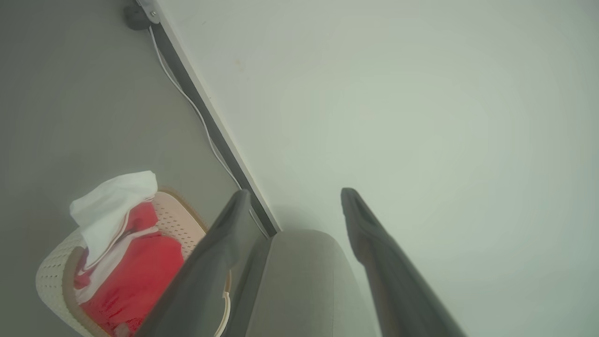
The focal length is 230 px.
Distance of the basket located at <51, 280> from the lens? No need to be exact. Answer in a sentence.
The scene depth at the basket located at <51, 280> is 26 centimeters.
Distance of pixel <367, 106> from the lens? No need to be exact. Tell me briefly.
The scene depth at pixel <367, 106> is 68 centimeters.
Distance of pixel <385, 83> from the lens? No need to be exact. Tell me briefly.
The scene depth at pixel <385, 83> is 64 centimeters.
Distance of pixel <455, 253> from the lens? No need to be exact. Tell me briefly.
The scene depth at pixel <455, 253> is 92 centimeters.
